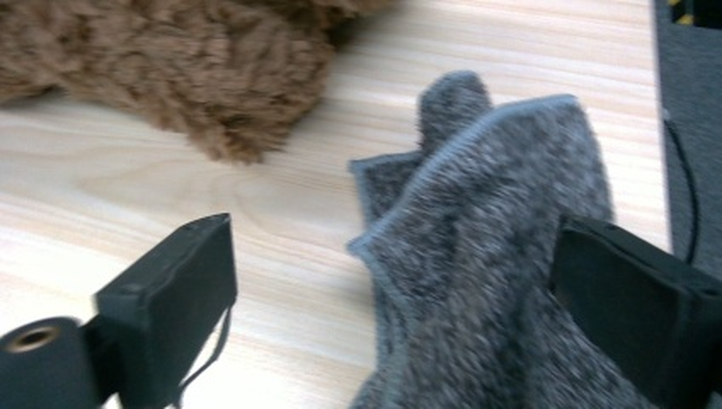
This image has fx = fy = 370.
Find the depth of pixel (84, 290). Answer in a sentence.
The depth is 179 mm.

am i right that pixel (651, 324) is further from camera than pixel (276, 210)
no

How long would a straight line from pixel (460, 104) to pixel (89, 70) be? Tell me briefly.
Best guess: 164 mm.

